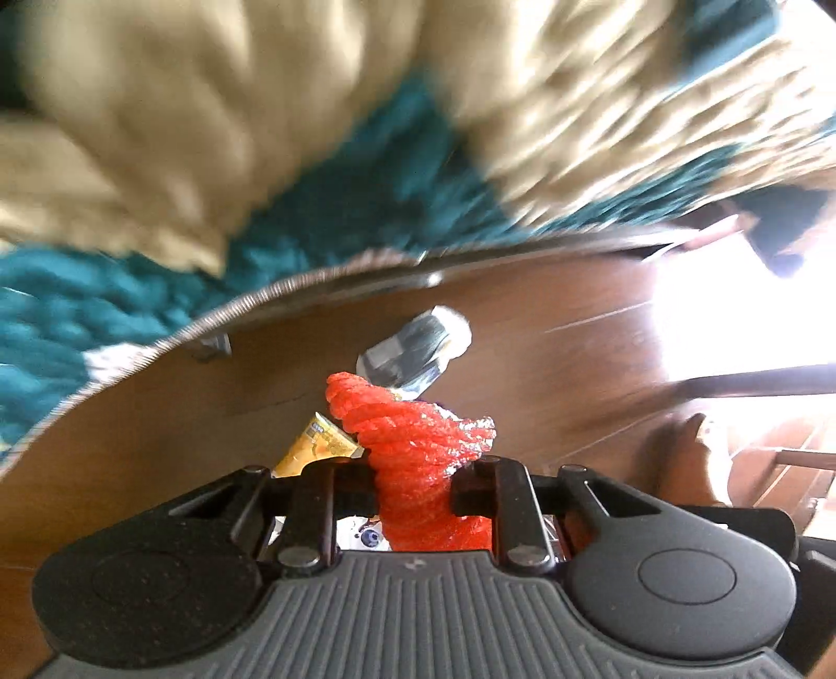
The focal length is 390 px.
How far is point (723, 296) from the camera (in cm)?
50.5
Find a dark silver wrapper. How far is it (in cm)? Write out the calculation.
Location: (418, 350)
Endpoints: (399, 329), (434, 381)
Apparent span = √((434 − 399)² + (381 − 329)²) = 63 px
Real span ≈ 6.4 cm
Depth = focal length × real span / apparent span = 390 × 6.4 / 63 = 39.6 cm
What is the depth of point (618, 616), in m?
0.04
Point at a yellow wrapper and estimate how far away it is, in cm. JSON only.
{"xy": [319, 444], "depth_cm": 32.1}
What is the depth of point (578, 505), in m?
0.08
